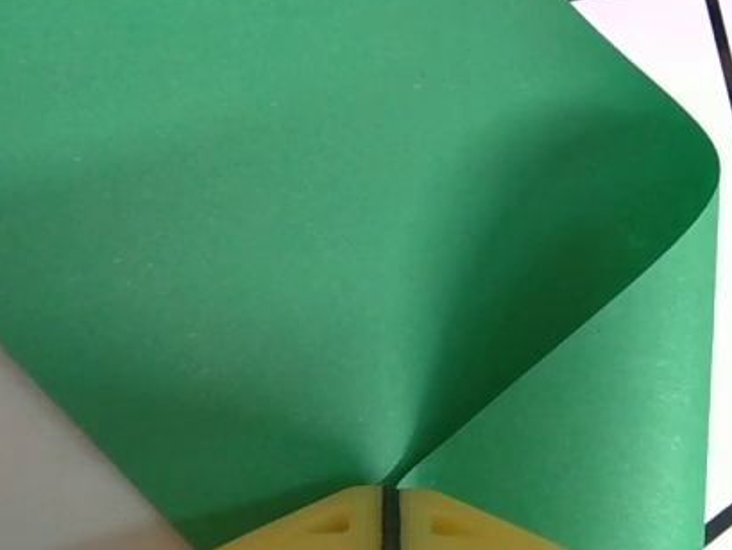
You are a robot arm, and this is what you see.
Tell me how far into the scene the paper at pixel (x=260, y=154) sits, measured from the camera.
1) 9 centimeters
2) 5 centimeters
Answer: 1
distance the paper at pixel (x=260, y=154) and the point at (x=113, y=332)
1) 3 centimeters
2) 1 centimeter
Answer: 1
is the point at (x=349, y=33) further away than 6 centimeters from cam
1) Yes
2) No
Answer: 1
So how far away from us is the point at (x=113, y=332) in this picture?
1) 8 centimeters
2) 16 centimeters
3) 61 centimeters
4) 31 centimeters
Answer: 1
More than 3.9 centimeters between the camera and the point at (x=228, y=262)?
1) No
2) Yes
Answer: 2
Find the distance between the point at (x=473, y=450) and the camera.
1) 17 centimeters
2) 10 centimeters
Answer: 2
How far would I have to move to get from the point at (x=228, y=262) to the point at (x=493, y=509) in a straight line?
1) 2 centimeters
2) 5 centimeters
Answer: 2
